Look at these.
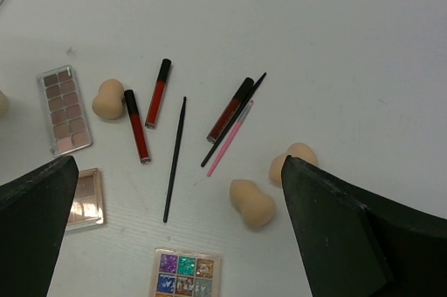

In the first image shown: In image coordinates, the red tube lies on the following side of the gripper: left.
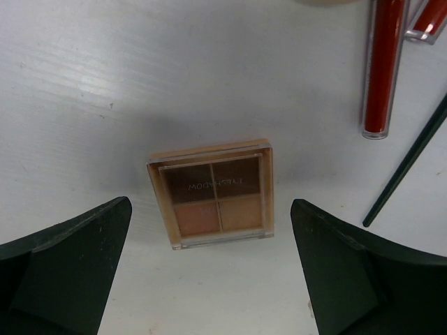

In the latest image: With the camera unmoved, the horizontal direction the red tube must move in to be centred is left.
